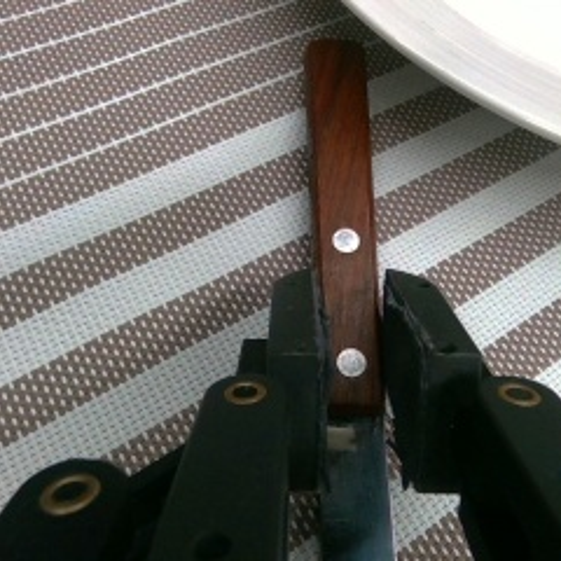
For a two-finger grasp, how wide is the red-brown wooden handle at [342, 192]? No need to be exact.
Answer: 0.01 metres
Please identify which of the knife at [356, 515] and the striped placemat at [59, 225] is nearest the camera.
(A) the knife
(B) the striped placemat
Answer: A
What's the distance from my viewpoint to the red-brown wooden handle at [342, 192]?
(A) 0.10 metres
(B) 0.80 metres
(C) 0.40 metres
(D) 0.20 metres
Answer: A
